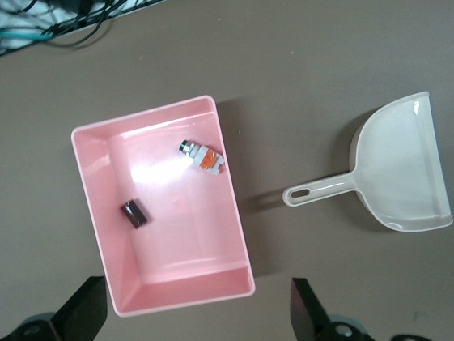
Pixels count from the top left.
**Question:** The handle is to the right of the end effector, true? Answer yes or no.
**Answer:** Yes.

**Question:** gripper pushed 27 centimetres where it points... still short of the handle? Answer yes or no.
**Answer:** Yes.

